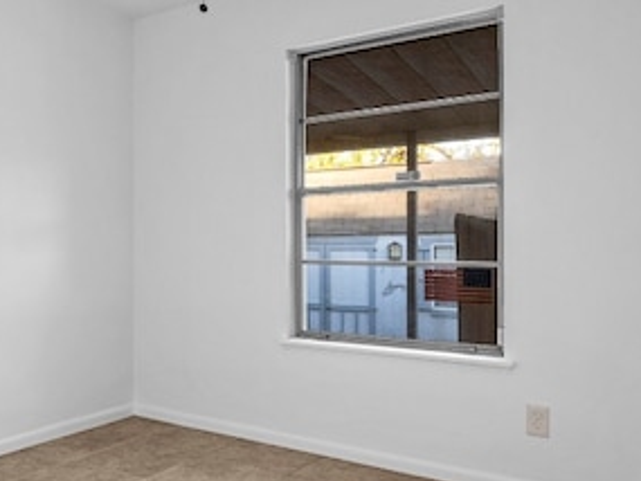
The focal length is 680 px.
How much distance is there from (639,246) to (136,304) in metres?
2.68

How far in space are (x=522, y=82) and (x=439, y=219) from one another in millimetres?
723

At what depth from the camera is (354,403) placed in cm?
357

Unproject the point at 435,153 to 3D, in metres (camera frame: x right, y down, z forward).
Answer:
(0.52, -0.42, 3.57)

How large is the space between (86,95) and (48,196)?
69 cm

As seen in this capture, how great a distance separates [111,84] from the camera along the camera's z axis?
4.06 metres

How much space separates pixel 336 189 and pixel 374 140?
32 centimetres

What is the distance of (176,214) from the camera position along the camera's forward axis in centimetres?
407

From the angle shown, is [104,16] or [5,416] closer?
[5,416]

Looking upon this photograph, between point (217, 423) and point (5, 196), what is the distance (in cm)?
177

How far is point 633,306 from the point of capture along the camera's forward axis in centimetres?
306

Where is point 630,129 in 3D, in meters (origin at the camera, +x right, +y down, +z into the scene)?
(1.18, -0.44, 3.06)

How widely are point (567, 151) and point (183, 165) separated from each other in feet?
6.66

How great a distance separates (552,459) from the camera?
3.18 metres

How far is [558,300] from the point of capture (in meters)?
3.19

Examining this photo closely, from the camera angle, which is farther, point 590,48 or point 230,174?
point 230,174

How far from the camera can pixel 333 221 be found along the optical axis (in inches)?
150

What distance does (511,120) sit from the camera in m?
3.28

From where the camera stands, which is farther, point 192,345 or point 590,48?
point 192,345

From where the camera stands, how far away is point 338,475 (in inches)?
131

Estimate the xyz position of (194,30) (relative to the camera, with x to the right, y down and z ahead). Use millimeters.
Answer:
(-766, -1263, 4036)
